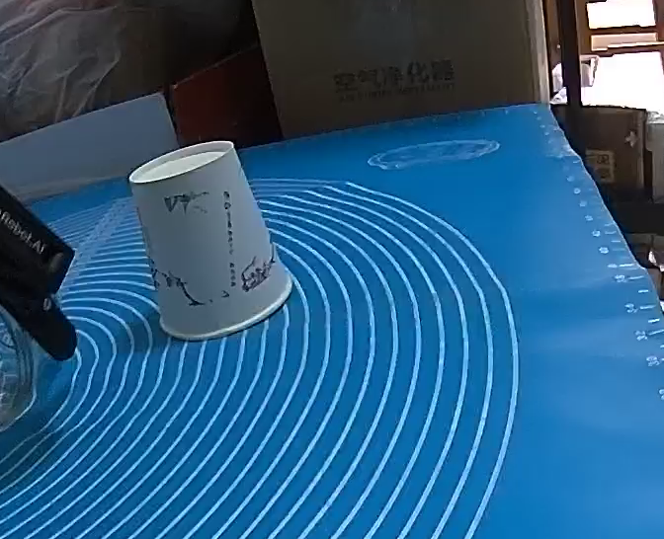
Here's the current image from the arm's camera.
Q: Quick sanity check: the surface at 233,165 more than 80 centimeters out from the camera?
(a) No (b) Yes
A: a
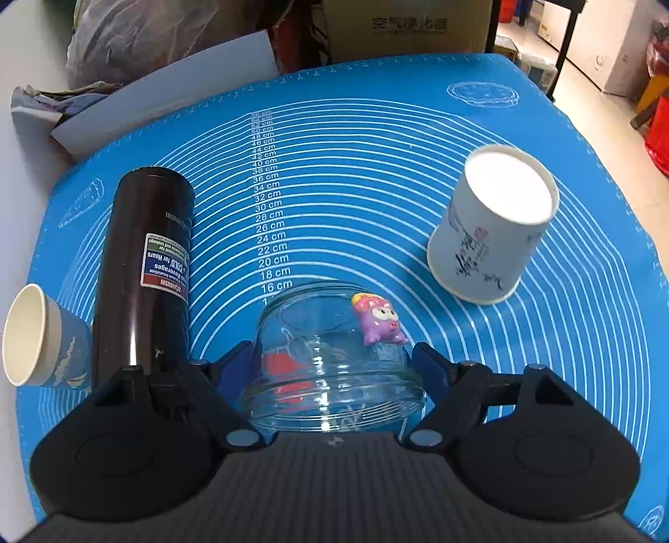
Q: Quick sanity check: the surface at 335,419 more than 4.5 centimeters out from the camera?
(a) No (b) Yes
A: b
